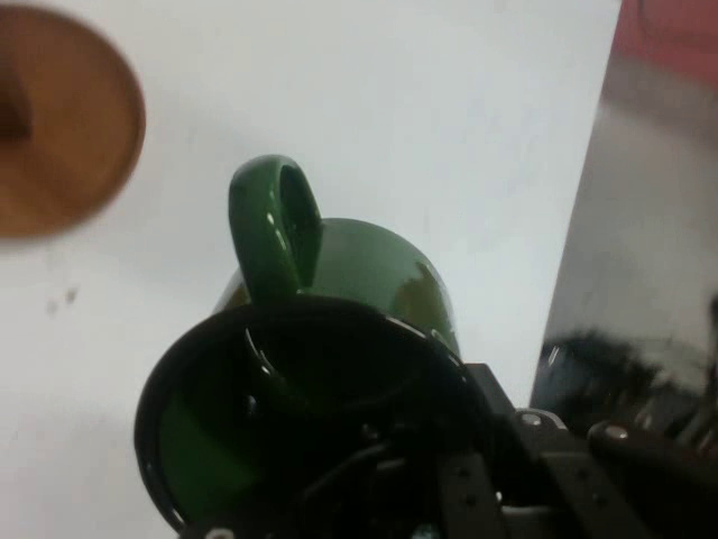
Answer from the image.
Q: What's farther from the viewpoint: point column 613, row 103 or point column 140, row 285?
A: point column 613, row 103
Q: Given 200 mm, is point column 52, row 171 nearer the camera than that? (Y/N)
A: N
Q: How far from the camera would you say point column 557, row 81 is, in millimetres?
A: 495
Q: Please tell me the depth of point column 107, row 143 as seen from the camera. Give it in millimetres.
A: 398
Q: Guess how far point column 695, row 216 is from the lens. Give it in millimetres.
A: 1205
Q: Depth of point column 523, row 39 from the viewer, in millimetres?
A: 498
